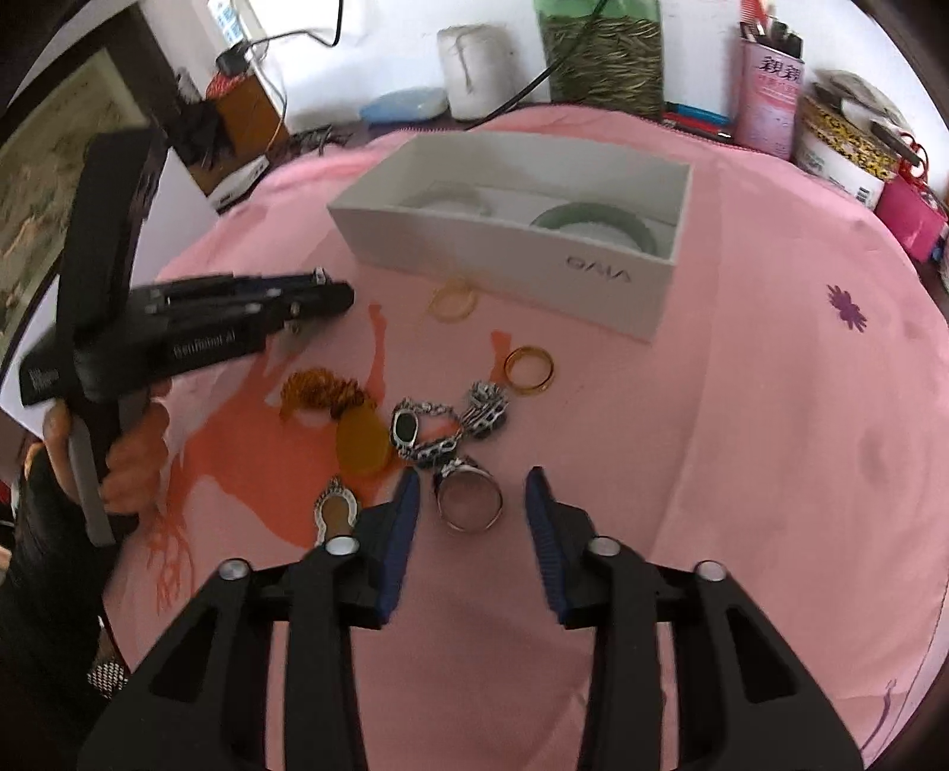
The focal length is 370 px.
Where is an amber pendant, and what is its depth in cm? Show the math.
Location: (362, 442)
Edges: (351, 407), (372, 479)
Size in the image = √((372 - 351)² + (479 - 407)²) = 75 px
Actual size ≈ 3.2 cm
Depth = focal length × actual size / size in the image = 370 × 3.2 / 75 = 15.8 cm
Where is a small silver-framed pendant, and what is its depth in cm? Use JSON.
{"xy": [336, 510], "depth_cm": 13.9}
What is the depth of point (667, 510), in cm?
11.2
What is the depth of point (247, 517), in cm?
14.9
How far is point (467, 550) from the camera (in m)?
0.123
